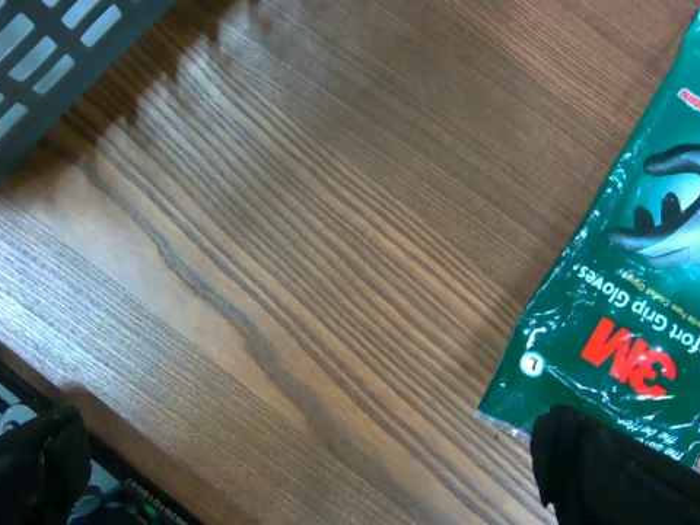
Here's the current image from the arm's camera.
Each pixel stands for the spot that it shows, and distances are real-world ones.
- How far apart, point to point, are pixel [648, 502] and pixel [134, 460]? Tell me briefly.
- It's about 295 mm.
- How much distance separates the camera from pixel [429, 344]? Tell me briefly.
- Close to 303 mm.
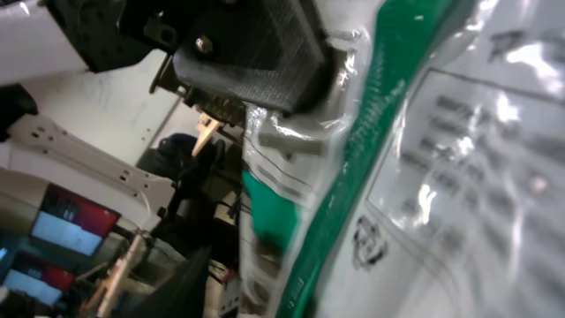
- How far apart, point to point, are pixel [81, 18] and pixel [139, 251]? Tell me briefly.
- It's about 1496 mm.
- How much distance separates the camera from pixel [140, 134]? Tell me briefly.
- Close to 2776 mm.
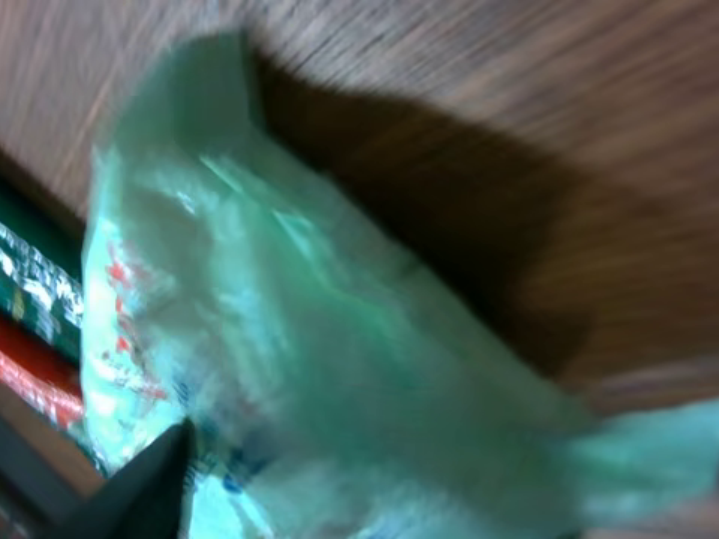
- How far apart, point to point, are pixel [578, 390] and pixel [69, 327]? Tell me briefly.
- It's about 130 mm.
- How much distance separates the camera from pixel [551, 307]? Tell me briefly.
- Close to 68 mm.
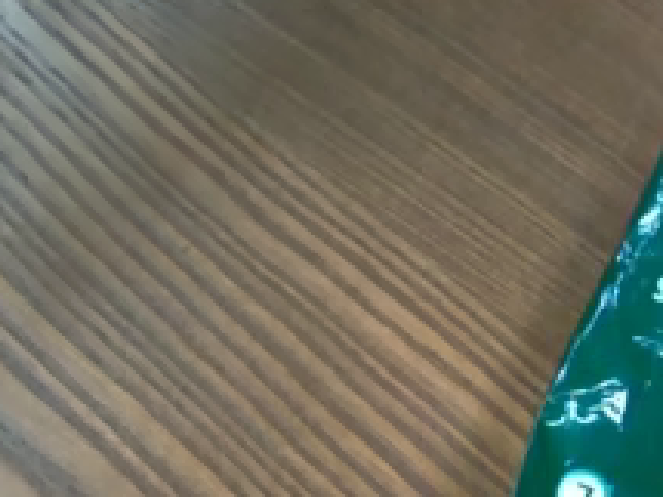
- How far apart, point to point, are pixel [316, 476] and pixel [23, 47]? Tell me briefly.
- It's about 157 mm.
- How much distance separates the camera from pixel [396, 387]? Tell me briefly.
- Close to 301 mm.
